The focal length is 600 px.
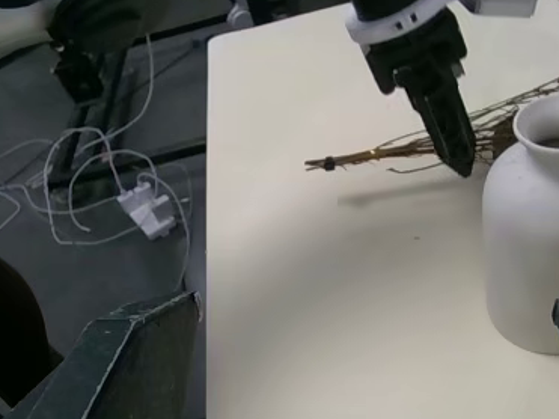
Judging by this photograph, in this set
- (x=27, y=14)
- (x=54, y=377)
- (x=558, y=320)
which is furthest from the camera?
(x=27, y=14)

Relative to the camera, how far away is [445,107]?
385 millimetres

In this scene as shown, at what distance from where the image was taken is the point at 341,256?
0.44 meters

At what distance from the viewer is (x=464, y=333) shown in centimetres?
36.3

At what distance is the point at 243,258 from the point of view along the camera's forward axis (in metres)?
0.46

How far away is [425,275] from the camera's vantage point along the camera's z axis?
40.6cm

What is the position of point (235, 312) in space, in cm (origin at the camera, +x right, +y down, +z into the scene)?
(-3.0, 7.3, 42.2)

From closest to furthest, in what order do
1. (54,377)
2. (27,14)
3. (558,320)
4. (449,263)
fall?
(54,377) → (558,320) → (27,14) → (449,263)

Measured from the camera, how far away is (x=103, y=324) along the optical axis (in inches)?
3.06

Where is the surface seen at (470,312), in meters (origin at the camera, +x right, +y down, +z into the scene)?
(0.124, 0.067, 0.373)

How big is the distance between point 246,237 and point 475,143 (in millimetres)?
189

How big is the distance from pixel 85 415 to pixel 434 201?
1.380ft

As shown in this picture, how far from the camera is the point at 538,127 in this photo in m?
0.29

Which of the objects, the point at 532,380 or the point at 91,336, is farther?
the point at 532,380

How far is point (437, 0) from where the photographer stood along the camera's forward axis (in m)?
0.35

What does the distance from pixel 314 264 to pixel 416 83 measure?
0.487 ft

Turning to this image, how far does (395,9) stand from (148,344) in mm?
316

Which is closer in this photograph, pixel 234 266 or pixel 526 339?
pixel 526 339

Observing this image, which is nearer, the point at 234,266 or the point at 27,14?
the point at 27,14

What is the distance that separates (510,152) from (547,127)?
22mm

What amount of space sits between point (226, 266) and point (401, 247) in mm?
134

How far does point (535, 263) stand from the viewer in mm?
293

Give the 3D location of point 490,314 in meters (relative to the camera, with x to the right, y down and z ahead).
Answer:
(0.132, 0.065, 0.359)
